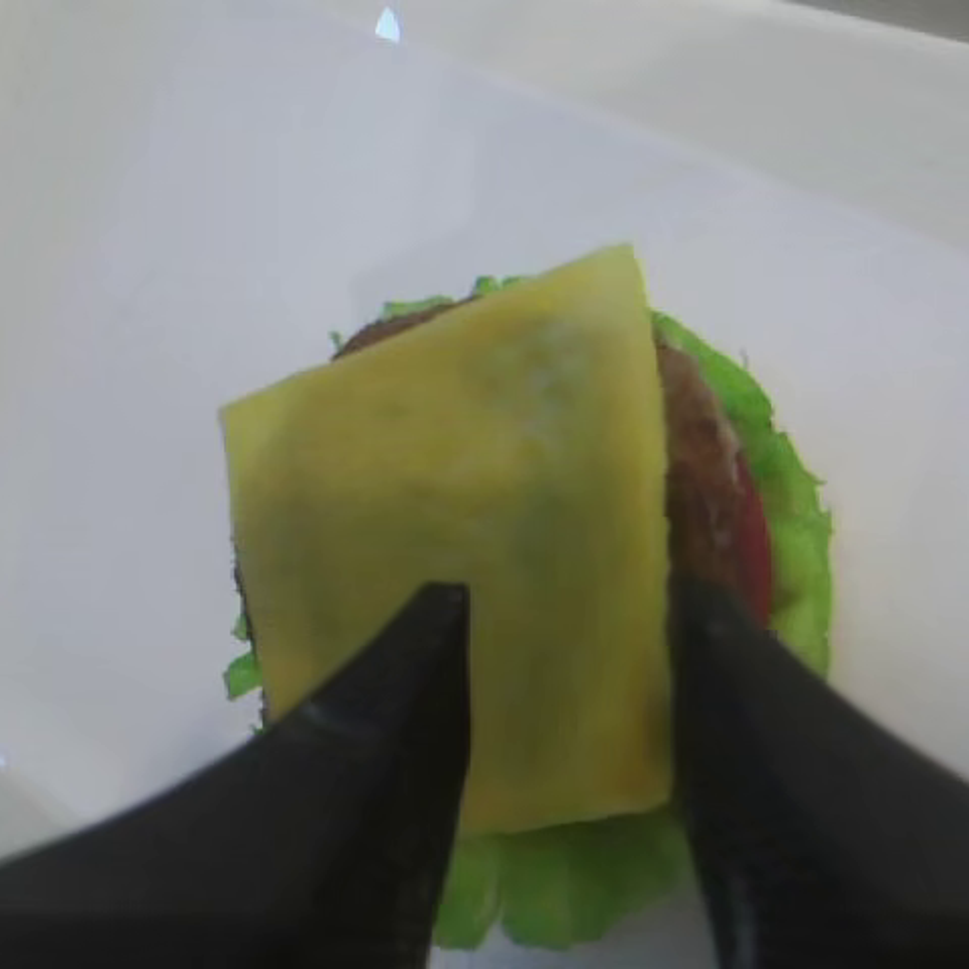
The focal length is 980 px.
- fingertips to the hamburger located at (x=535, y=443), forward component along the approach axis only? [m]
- That'd be 0.039 meters.
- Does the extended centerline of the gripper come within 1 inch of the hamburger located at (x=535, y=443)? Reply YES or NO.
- YES
